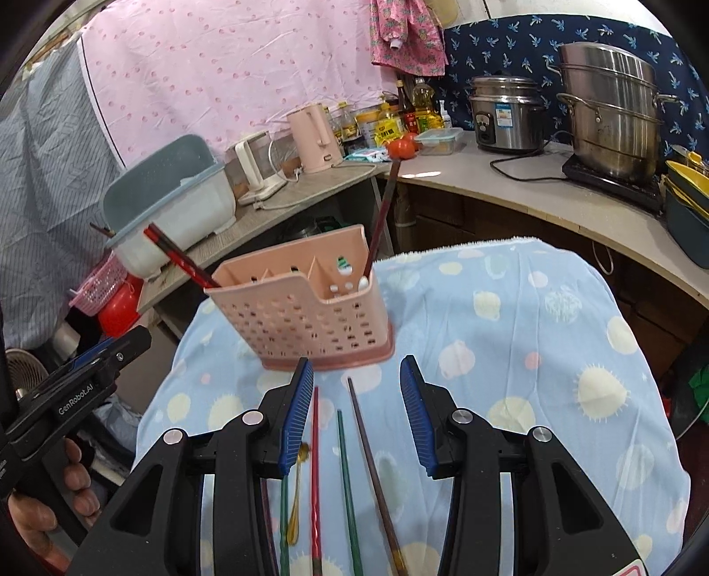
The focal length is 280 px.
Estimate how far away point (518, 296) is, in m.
0.299
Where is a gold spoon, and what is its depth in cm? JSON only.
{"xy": [297, 488], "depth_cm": 22.9}
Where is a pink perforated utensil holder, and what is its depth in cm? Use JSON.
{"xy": [306, 319], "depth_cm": 28.3}
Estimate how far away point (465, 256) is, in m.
0.398
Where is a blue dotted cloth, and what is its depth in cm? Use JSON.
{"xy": [510, 337], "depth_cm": 27.8}
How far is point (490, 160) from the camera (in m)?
0.674
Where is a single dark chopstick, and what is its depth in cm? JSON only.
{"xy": [381, 213], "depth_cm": 25.3}
